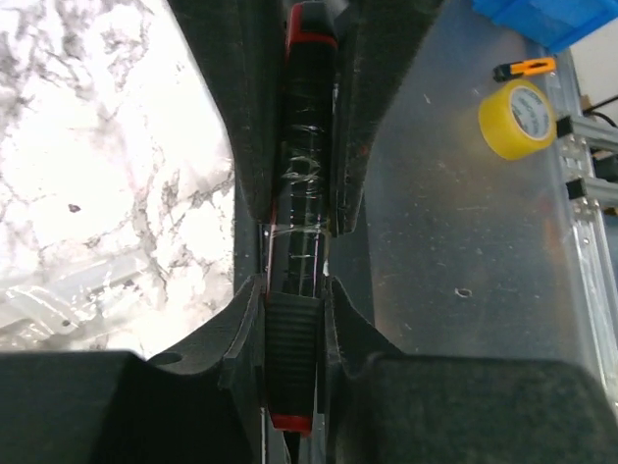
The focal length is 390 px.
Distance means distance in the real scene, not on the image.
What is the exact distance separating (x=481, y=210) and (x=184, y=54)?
421mm

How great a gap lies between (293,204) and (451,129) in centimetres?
49.2

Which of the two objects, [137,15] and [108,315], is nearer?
[108,315]

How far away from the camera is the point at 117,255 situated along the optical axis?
1.104ft

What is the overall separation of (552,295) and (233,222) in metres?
0.473

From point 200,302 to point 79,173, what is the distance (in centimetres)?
15.7

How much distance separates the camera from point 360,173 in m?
0.107

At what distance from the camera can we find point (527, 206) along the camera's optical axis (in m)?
0.573

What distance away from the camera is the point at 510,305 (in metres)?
0.512

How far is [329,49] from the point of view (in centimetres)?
12.2

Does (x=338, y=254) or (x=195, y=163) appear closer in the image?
(x=195, y=163)

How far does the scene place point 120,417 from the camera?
1.18 inches

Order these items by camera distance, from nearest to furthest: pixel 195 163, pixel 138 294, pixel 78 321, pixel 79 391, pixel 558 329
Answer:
pixel 79 391
pixel 78 321
pixel 138 294
pixel 195 163
pixel 558 329

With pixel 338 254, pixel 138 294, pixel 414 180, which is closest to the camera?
pixel 138 294

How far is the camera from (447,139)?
532 mm

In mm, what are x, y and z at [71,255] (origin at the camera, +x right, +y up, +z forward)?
(-200, -20, 323)

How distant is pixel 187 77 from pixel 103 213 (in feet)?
0.545

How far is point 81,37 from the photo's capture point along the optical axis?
1.209 feet

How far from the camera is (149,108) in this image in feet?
1.244

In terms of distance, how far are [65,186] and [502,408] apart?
1.255ft

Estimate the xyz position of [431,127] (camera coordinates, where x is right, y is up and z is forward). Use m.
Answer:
(0.167, 0.144, 0.525)

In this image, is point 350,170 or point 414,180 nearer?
point 350,170

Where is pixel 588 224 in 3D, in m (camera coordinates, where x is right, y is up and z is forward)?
(0.460, 0.013, 0.621)
